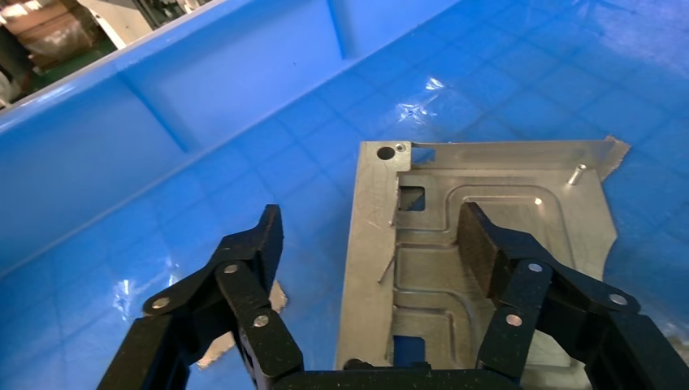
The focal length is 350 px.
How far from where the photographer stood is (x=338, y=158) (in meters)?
0.274

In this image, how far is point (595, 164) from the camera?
0.711 feet

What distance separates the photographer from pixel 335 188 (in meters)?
0.258

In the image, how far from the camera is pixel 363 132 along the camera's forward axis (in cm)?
28.5

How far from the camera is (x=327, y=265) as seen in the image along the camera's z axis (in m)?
0.225

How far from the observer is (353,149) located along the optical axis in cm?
27.6

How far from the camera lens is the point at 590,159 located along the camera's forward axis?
0.216 metres
